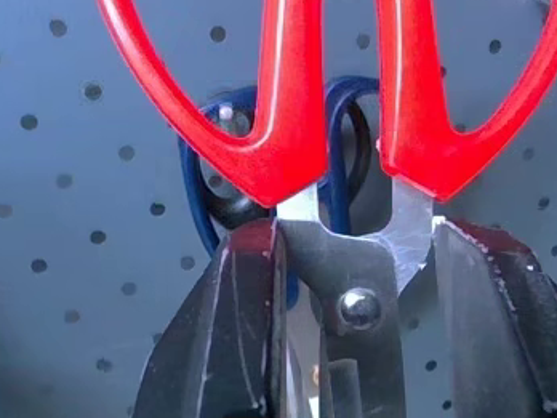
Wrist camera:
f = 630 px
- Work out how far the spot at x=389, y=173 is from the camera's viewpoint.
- About 0.102 m.
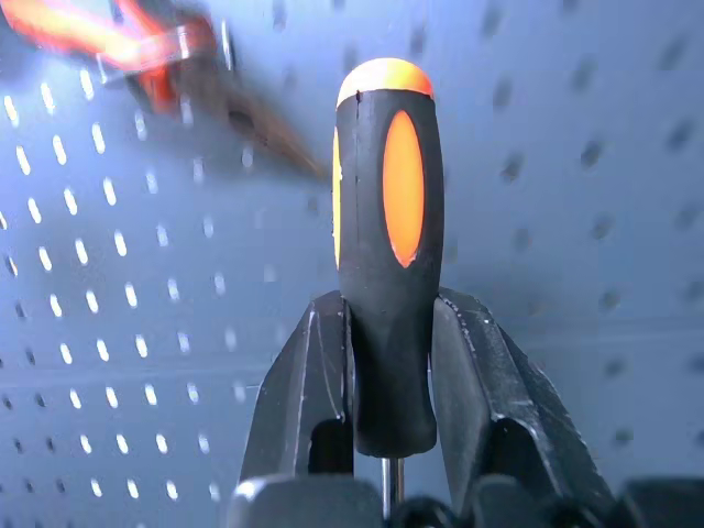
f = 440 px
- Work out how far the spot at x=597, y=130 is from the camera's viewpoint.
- About 0.146 m.
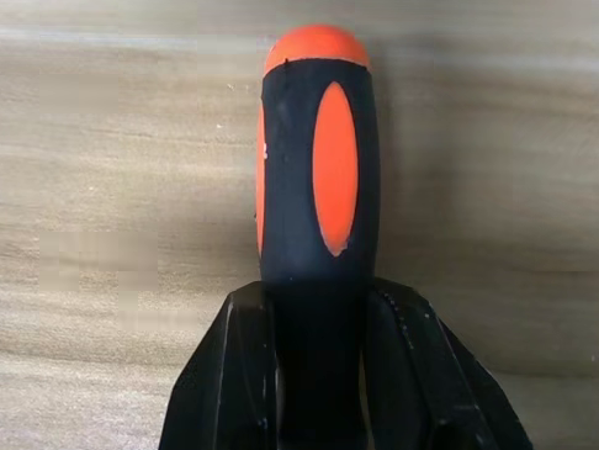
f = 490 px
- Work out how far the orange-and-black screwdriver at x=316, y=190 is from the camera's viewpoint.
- About 0.087 m.
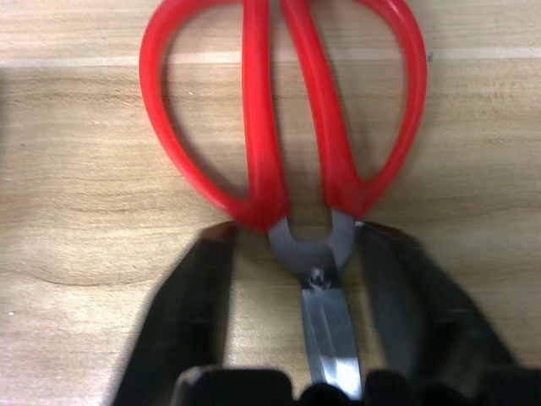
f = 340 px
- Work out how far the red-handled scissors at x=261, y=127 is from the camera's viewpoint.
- About 0.109 m.
